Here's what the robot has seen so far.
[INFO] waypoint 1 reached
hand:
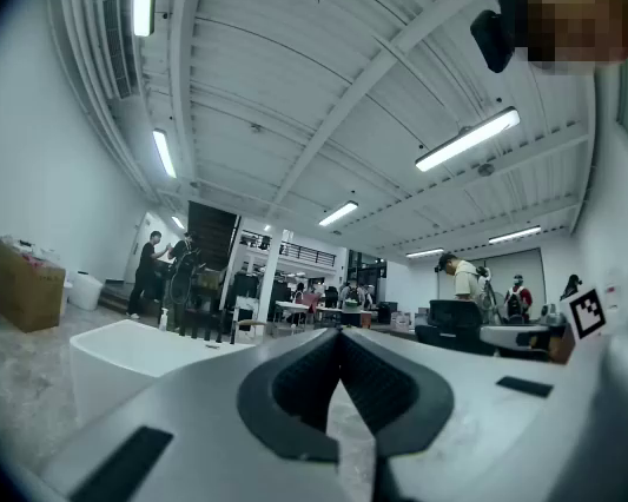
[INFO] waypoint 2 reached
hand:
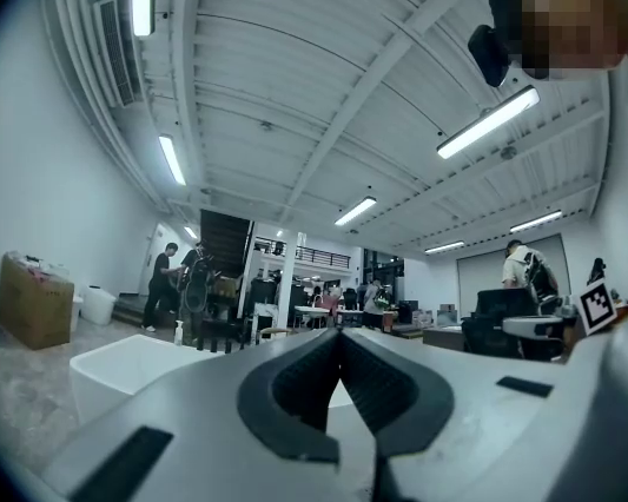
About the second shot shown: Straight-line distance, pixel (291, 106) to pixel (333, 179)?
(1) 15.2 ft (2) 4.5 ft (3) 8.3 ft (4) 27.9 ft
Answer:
(2) 4.5 ft
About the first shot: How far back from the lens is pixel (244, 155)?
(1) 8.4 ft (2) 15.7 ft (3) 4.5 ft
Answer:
(1) 8.4 ft
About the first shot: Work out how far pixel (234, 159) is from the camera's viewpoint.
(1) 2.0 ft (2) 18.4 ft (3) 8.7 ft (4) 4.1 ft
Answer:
(3) 8.7 ft
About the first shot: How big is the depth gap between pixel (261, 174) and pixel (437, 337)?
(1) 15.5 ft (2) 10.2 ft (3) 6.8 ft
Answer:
(3) 6.8 ft
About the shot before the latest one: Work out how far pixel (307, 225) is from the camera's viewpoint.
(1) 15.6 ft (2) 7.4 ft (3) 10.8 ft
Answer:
(1) 15.6 ft
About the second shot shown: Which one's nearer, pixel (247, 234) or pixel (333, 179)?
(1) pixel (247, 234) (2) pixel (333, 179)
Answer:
(2) pixel (333, 179)
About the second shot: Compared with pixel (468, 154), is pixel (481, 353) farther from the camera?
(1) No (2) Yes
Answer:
(1) No
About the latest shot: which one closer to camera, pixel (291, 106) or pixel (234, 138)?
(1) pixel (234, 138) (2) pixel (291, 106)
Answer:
(2) pixel (291, 106)
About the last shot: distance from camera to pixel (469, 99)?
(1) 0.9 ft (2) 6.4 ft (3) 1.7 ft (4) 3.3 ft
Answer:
(4) 3.3 ft
